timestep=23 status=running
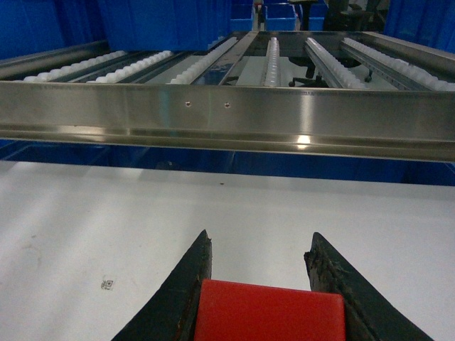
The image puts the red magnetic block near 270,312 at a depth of 6 cm.
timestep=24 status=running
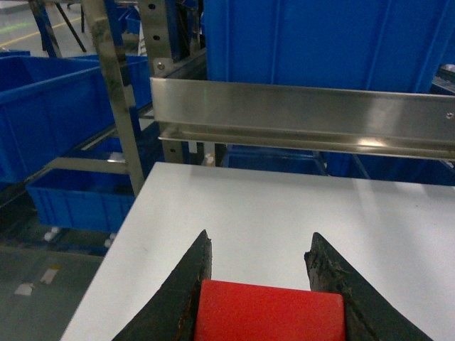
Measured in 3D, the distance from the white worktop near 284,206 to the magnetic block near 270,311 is 42 cm.
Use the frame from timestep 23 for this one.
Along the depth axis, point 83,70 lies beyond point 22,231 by 21 cm.
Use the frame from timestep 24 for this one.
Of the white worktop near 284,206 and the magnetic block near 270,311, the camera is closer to the magnetic block.
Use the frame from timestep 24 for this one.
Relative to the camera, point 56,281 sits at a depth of 115 cm.
